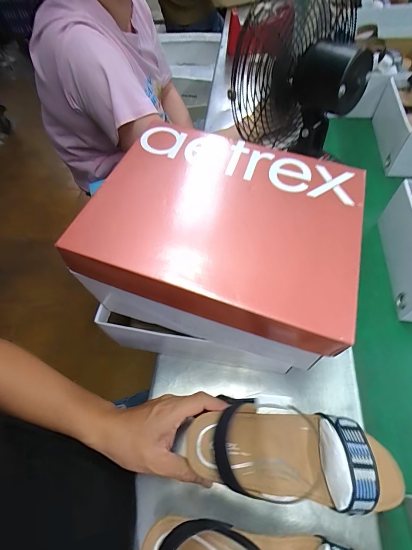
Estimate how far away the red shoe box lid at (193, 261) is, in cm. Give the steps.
Opposite edges: (59, 239), (357, 308)
Real size ~ 32.1 cm
Size in the image = sqrt((357 - 59)**2 + (308 - 239)**2) = 306 px
Focal length ~ 290 px
Depth = focal length * real size / size in the image = 290 * 32.1 / 306 = 30.4 cm
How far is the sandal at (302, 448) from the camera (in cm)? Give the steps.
Opposite edges: (180, 427), (405, 494)
Real size ~ 24.4 cm
Size in the image = sqrt((405 - 180)**2 + (494 - 427)**2) = 235 px
Depth = focal length * real size / size in the image = 290 * 24.4 / 235 = 30.1 cm
